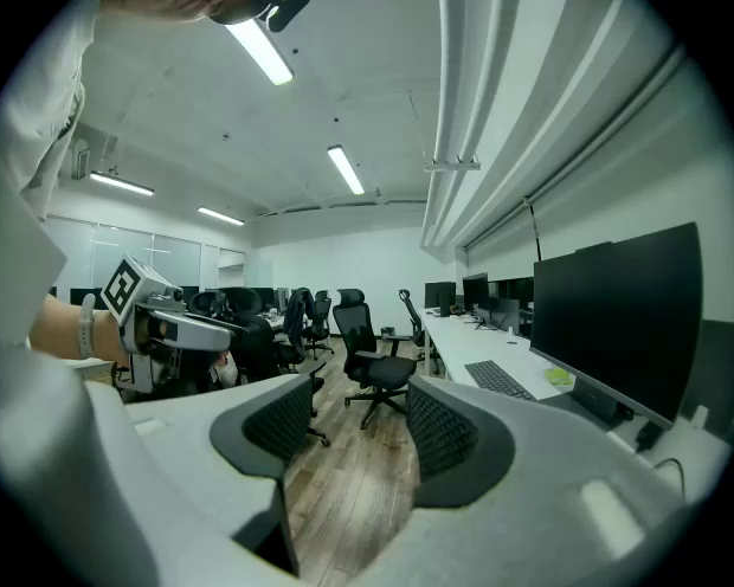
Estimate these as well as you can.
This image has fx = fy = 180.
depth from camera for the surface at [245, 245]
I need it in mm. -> Roughly 4533 millimetres from the viewpoint.
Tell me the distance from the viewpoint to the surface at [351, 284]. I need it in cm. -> 405.4 centimetres from the camera.
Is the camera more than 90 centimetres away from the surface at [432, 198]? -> Yep
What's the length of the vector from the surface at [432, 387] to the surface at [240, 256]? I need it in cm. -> About 582.0 centimetres.
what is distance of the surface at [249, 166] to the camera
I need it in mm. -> About 2365 millimetres from the camera.
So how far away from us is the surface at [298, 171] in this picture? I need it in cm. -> Maybe 273.1 centimetres.
